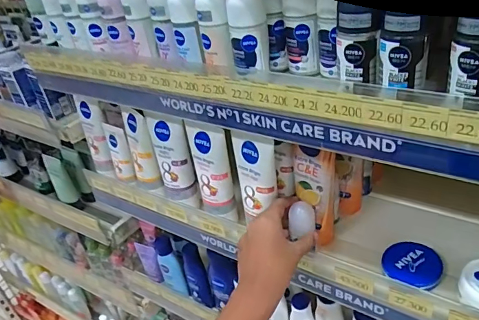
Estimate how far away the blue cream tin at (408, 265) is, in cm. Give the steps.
Edges: (381, 265), (443, 265)
Physical size: about 8.2 cm
Size in pixels = 443 - 381 = 62 px
Focal length: about 420 px
Depth = focal length * physical size / size in pixels = 420 * 8.2 / 62 = 55.5 cm
